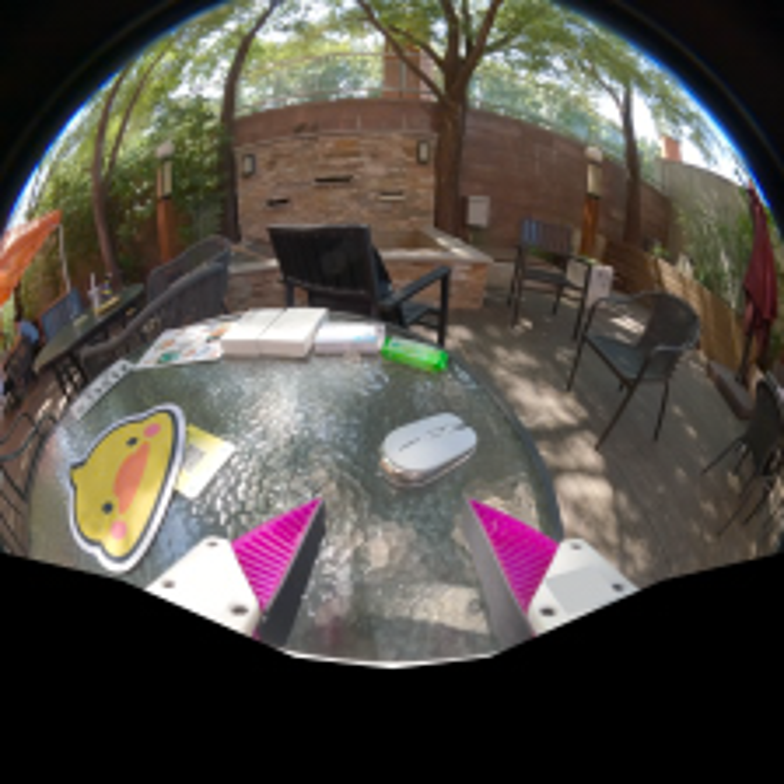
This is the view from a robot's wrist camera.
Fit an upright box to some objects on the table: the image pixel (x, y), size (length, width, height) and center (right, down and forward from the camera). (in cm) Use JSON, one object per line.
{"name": "white computer mouse", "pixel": [425, 449], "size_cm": [9.5, 5.5, 2.4], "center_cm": [3.5, 5.5, 28.5]}

